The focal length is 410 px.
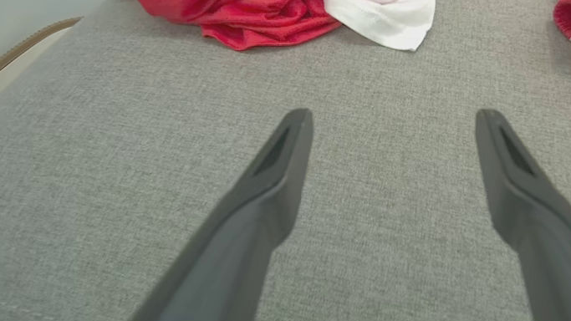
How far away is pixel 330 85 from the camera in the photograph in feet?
0.76

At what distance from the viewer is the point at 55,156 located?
0.24 metres

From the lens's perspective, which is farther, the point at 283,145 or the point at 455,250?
the point at 455,250

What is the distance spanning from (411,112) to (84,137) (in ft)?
0.57

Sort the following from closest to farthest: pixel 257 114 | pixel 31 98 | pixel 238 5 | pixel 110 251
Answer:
pixel 110 251
pixel 257 114
pixel 238 5
pixel 31 98

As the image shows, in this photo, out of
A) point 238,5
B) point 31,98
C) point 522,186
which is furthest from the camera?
point 31,98

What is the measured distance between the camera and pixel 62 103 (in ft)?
0.85

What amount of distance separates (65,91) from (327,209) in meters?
0.17

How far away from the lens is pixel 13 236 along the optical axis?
8.70 inches

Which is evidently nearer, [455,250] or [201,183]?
[455,250]

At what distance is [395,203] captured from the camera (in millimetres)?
191

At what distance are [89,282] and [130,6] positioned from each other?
0.20 m

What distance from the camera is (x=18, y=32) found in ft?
2.08

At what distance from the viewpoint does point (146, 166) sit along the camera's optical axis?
0.22 m

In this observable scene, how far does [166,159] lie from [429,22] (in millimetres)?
172

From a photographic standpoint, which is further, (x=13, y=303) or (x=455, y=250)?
(x=13, y=303)

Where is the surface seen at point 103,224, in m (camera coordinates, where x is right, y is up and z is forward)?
(-0.081, -0.028, 0.213)

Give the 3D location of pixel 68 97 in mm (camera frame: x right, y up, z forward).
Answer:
(-122, 37, 261)

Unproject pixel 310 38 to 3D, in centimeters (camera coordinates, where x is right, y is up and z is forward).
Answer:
(1.5, 7.6, 25.2)

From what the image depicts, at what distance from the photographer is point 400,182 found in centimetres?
19.6

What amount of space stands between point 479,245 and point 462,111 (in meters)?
0.07

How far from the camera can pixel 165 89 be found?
250 mm

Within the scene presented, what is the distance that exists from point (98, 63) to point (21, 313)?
0.14 meters
